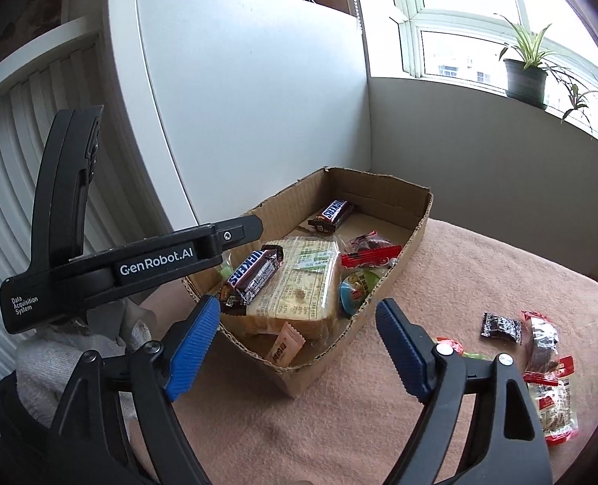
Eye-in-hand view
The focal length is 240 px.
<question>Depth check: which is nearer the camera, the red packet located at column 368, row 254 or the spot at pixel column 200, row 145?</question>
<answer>The red packet located at column 368, row 254.</answer>
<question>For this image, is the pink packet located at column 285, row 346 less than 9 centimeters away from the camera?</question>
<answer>No.</answer>
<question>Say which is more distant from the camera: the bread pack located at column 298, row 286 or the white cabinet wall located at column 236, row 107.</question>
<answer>The white cabinet wall.</answer>
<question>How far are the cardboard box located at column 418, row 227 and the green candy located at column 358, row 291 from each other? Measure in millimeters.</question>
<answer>Roughly 80 millimeters.</answer>
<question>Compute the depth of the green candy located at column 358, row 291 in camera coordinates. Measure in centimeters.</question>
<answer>Roughly 20 centimeters.</answer>
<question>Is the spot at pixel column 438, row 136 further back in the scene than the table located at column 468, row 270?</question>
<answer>Yes.</answer>
